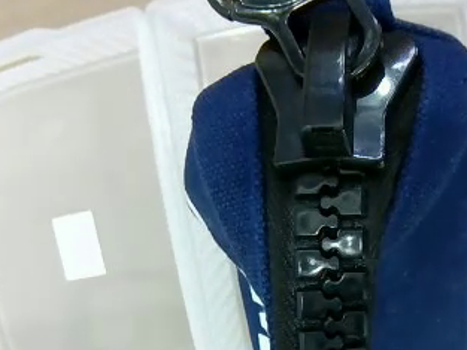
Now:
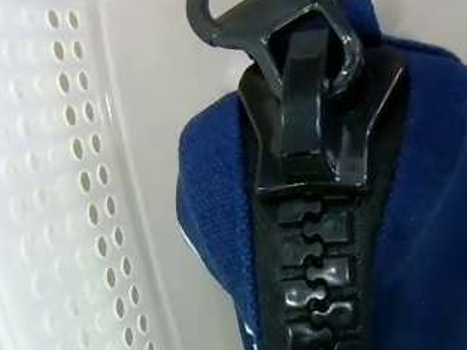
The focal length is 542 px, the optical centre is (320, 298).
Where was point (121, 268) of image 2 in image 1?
hidden
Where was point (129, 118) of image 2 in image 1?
hidden
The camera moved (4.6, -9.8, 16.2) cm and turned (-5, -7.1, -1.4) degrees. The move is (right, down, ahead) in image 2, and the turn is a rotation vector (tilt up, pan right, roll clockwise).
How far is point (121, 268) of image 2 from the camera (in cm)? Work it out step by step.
Match in image 1: hidden, so can't triangulate
Depth ≈ 19.4 cm
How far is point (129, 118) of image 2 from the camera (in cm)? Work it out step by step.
Match in image 1: hidden, so can't triangulate
Depth ≈ 18.5 cm
